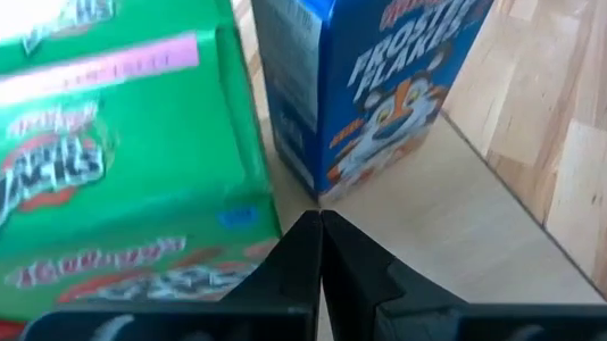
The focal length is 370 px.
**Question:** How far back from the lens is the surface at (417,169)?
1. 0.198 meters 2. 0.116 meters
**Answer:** 1

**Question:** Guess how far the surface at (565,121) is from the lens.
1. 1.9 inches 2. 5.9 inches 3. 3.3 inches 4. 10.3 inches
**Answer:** 4

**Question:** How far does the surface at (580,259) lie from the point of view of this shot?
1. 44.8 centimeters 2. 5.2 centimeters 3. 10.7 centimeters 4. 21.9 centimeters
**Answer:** 4

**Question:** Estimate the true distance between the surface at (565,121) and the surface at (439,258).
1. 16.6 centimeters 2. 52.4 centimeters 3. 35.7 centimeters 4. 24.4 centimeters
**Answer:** 1

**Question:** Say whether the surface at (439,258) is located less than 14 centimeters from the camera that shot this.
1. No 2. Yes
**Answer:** 1

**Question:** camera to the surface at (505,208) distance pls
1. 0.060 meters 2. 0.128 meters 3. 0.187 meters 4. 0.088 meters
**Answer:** 3

